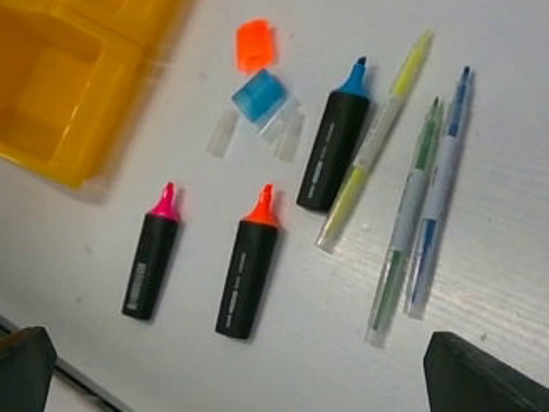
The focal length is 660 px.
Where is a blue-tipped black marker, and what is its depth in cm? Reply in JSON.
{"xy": [348, 104], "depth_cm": 39.5}
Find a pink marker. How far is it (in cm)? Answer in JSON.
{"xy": [154, 248], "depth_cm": 45.7}
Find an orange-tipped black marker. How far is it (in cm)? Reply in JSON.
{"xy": [258, 230], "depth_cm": 40.8}
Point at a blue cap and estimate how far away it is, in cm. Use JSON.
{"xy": [263, 96], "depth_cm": 44.3}
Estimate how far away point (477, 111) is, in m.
0.364
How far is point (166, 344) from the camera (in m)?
0.448
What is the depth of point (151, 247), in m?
0.458
